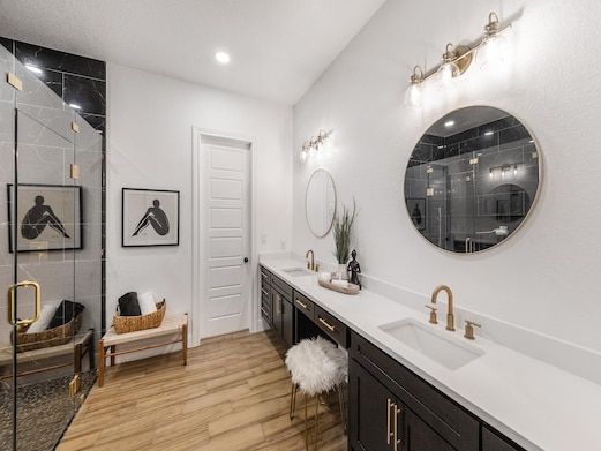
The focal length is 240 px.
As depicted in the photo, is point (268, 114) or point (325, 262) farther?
point (268, 114)

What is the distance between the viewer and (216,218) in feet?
9.81

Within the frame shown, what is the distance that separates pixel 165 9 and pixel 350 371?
2.86 m

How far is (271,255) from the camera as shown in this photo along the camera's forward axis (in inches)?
126

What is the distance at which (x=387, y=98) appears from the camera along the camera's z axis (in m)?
1.76

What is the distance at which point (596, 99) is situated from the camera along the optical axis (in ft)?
2.79

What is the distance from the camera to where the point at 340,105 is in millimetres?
2301

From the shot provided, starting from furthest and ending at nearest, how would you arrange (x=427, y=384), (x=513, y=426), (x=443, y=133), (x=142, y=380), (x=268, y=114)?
(x=268, y=114)
(x=142, y=380)
(x=443, y=133)
(x=427, y=384)
(x=513, y=426)

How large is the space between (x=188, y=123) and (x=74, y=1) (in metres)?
1.16

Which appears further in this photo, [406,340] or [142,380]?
[142,380]

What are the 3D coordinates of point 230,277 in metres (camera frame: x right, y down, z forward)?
(-0.89, 0.66, 3.07)

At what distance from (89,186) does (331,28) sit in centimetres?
265

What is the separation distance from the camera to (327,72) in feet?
8.24

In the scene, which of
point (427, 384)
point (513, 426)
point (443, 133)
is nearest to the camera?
point (513, 426)

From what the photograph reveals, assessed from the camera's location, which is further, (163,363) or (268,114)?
(268,114)

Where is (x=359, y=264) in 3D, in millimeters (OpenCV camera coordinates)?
(512, 337, 2037)

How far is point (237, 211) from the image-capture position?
3099 millimetres

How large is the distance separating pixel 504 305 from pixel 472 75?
1.17 meters

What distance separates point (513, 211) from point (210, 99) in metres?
3.08

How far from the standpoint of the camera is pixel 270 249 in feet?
10.6

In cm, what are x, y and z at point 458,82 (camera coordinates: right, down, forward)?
(88, -79, 130)

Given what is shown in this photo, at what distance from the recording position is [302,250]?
3041mm

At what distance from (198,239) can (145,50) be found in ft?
6.29
